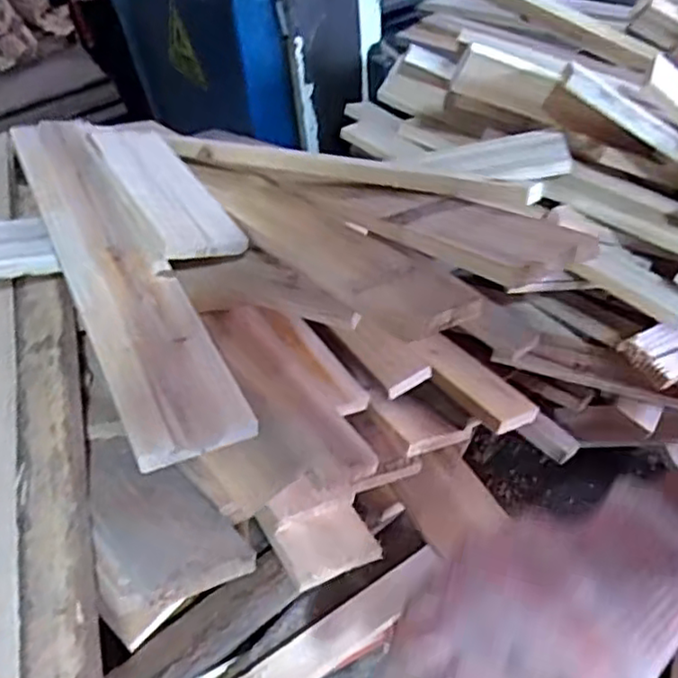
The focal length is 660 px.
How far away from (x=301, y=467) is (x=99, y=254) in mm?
216

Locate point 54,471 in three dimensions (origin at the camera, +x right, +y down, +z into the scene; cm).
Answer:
(-18.7, 8.7, 43.4)

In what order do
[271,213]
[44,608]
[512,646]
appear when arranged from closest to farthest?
[512,646] < [44,608] < [271,213]

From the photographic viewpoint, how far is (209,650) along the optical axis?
54.2cm

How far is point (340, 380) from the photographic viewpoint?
0.546 m

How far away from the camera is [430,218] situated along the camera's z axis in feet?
1.552

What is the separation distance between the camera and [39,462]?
442 mm

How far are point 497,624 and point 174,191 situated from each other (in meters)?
0.412

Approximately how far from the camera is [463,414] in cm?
53.4

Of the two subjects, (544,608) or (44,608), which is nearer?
(544,608)

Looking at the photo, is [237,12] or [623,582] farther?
[237,12]

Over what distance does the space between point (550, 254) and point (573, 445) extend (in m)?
0.301

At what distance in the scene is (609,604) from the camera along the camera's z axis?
0.948ft

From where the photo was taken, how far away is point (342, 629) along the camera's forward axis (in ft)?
1.805

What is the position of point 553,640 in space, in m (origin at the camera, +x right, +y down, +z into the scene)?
(0.090, 0.127, 0.278)

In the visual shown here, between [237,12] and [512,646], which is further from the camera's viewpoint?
[237,12]

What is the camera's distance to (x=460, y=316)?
42.4 centimetres

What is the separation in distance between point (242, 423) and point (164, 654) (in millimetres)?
262

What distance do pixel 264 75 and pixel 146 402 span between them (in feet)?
1.810

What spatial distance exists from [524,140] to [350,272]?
0.900ft

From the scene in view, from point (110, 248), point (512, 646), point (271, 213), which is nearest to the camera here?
point (512, 646)

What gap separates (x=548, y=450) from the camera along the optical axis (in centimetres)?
61.6

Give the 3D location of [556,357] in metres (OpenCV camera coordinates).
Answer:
(0.201, 0.017, 0.610)
